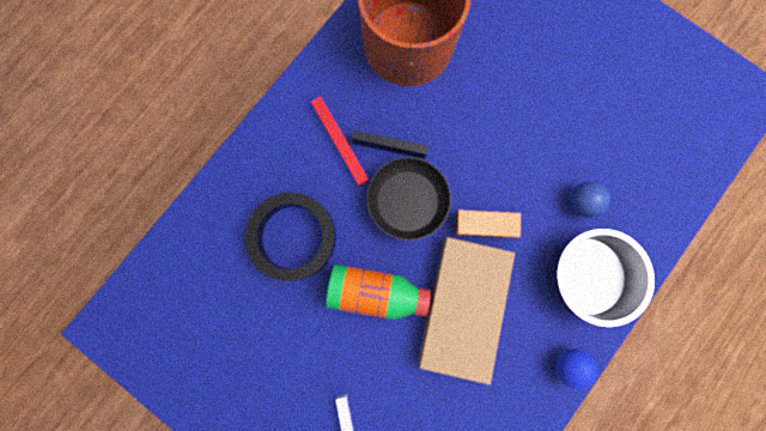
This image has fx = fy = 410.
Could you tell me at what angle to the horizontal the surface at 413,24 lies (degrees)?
0 deg

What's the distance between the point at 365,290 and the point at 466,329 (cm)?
12 centimetres

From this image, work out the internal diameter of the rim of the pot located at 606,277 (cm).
9 centimetres

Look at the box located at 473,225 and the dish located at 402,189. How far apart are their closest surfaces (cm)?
1 centimetre

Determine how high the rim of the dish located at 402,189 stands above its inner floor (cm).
2 centimetres

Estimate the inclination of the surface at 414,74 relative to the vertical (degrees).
2 deg

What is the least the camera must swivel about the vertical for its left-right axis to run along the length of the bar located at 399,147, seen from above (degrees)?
12 deg

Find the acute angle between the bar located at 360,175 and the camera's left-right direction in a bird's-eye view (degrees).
60 deg

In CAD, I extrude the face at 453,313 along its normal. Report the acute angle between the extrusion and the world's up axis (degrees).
0 deg

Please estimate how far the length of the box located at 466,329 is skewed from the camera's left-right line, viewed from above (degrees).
77 deg

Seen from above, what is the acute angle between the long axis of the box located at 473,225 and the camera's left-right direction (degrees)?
3 deg

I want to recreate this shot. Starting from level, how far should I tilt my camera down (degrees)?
83 deg

